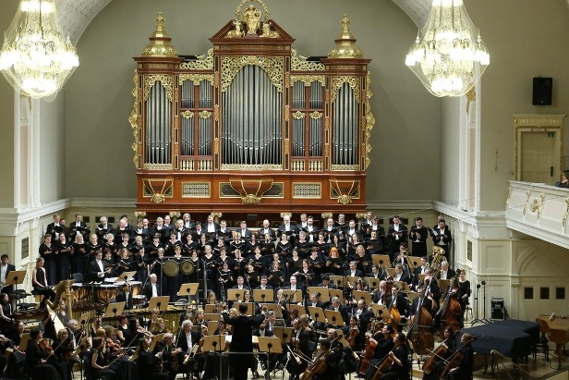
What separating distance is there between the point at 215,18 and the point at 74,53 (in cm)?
878

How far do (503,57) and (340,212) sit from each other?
5.23m

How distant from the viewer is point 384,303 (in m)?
15.6

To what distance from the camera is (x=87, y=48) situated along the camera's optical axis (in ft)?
72.0

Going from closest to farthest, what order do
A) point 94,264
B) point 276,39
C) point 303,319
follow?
1. point 303,319
2. point 94,264
3. point 276,39

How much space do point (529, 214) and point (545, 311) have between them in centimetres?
232

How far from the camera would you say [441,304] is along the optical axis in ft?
51.7

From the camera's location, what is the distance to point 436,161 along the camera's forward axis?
73.4 feet

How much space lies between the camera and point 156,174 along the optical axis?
20.7 metres

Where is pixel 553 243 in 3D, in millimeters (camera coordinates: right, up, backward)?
(4918, -976, -16647)

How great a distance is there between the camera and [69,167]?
22.1 m

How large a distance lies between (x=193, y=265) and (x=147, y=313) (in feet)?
5.61

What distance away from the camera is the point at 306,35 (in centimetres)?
2204

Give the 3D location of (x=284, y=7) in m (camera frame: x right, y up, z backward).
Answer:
(0.01, 4.45, -22.00)

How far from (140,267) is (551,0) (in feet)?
31.9

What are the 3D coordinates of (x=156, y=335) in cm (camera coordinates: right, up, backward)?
(-199, -225, -1412)

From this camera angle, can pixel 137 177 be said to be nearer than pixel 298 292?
No

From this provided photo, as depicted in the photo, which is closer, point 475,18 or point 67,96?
point 475,18

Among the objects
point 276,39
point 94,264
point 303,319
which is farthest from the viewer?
point 276,39

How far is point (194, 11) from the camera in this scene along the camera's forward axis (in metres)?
21.9

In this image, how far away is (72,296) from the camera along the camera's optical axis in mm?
16683

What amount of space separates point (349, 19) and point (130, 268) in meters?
8.53

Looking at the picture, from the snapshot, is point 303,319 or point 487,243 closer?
point 303,319
